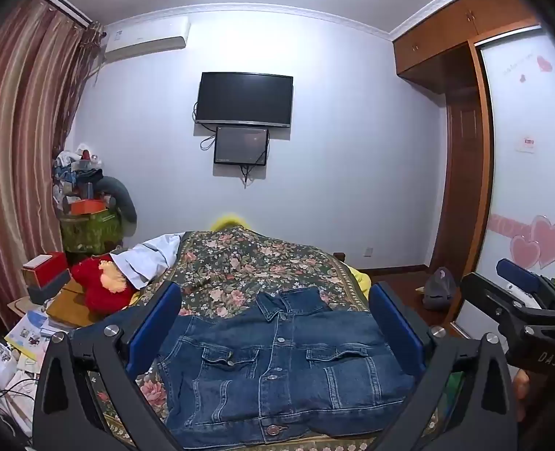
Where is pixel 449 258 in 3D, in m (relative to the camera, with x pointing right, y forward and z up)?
(1.878, 1.904, -0.372)

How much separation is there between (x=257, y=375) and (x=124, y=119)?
211.9 cm

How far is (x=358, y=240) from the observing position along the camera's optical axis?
2067mm

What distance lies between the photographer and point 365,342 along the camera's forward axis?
45.1cm

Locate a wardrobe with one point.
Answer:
[521, 166]

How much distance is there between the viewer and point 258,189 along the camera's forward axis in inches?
71.72

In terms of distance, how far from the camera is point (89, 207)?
3.928 feet

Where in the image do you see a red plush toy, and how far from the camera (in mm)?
[102,282], 570 mm

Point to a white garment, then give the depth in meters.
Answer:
[153,257], 0.838 meters

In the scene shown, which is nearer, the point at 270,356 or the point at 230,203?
the point at 270,356

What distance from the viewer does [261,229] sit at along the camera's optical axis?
1909 mm

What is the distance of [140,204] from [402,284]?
2.58 meters

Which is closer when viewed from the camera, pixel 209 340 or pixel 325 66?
pixel 209 340

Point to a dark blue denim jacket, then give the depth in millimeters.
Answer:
[273,371], 327 millimeters

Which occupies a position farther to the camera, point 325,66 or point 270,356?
point 325,66

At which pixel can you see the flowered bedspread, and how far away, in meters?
[237,268], 0.925 meters

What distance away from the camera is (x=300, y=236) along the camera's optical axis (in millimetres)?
1974

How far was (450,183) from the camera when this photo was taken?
190.8 centimetres

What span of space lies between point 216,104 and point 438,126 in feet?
7.76

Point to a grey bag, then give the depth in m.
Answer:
[438, 286], 1.481 m

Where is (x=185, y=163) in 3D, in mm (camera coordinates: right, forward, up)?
(-753, 1681, 506)

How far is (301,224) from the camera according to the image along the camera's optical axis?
1946 mm

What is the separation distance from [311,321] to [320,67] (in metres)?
1.98
